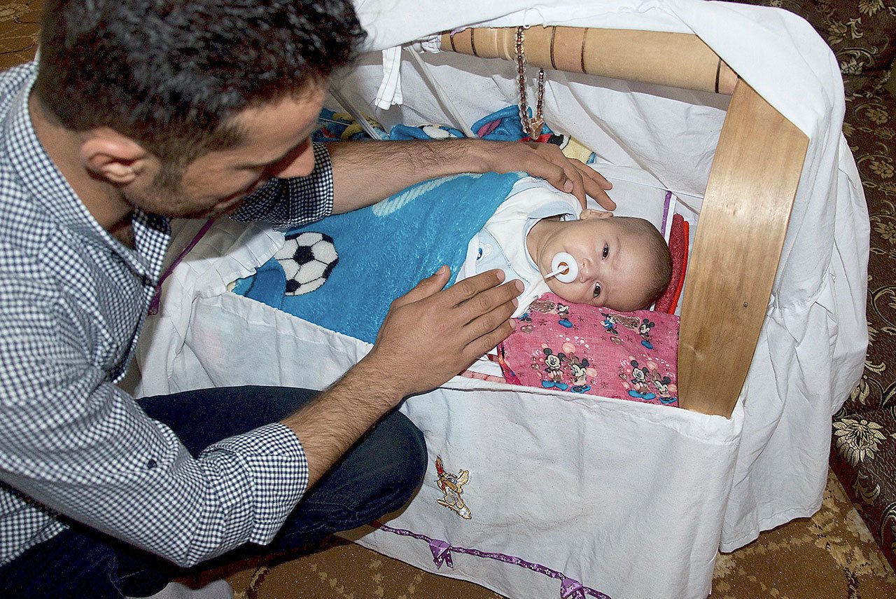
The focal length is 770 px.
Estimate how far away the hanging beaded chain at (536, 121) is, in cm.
122.1
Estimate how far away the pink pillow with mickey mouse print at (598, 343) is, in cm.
114.5
